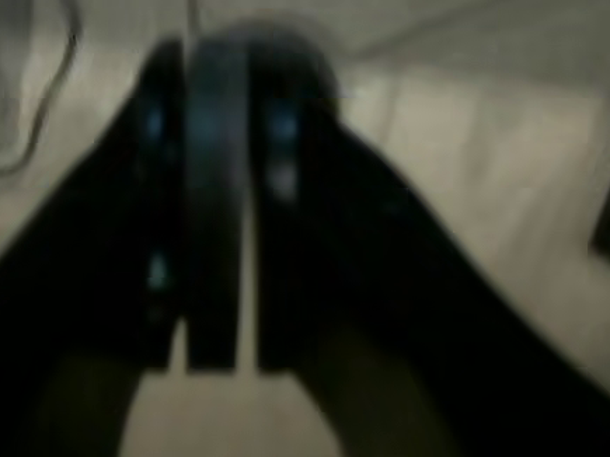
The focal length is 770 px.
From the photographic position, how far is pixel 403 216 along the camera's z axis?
0.081 metres

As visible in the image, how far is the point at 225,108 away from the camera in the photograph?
0.091 meters

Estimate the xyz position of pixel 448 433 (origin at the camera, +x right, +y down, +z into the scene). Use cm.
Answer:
(1.0, 1.5, 5.9)

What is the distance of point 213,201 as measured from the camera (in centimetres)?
9.1

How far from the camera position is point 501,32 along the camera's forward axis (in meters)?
0.471

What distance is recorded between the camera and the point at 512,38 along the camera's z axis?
47.4 cm

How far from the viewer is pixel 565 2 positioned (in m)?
0.468

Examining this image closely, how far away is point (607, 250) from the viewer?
1.850 ft

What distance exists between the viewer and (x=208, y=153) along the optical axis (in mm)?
90

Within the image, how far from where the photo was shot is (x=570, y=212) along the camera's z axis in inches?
21.45
